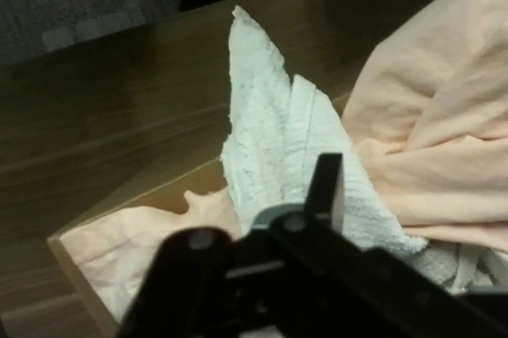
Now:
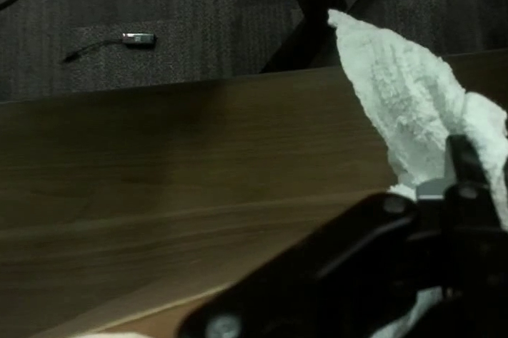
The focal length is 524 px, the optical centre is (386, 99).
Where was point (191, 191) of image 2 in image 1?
[154, 109]
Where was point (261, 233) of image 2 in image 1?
[212, 128]
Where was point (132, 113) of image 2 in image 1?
[92, 61]
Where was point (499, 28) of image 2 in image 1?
out of view
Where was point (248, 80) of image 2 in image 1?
[172, 20]
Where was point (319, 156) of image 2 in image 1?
hidden
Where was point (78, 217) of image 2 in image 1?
[80, 140]
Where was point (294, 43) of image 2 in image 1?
out of view
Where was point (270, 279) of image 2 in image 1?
on the gripper
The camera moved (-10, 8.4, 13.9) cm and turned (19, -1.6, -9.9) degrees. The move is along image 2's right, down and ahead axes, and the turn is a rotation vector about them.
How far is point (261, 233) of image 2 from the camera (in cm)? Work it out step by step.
In image 1: (212, 128)
Lens distortion: small
Corrected for the turn = (212, 128) rotated by (-19, 1.6, 9.9) degrees = (199, 278)
Shift in x = 199 - 261 = -62 px
Pixels from centre = 199 - 386 = -187 px
Depth = (focal length * move right - pixels from centre * move ahead) / shift = (524 * (-10) - (-187) * 13.9) / (-62) = (-5240 - (-2599.3)) / (-62) = -2640.7 / (-62) = 42.6 cm
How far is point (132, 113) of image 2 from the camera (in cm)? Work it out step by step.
In image 1: (92, 61)
Lens distortion: small
Corrected for the turn = (92, 61) rotated by (-19, 1.6, 9.9) degrees = (102, 186)
Shift in y = 186 - 113 = 73 px
Pixels from centre = 186 - 99 = 87 px
Depth = (focal length * move down - pixels from centre * move ahead) / shift = (524 * 8.4 - 87 * 13.9) / 73 = (4401.6 - 1209.3) / 73 = 3192.3 / 73 = 43.7 cm
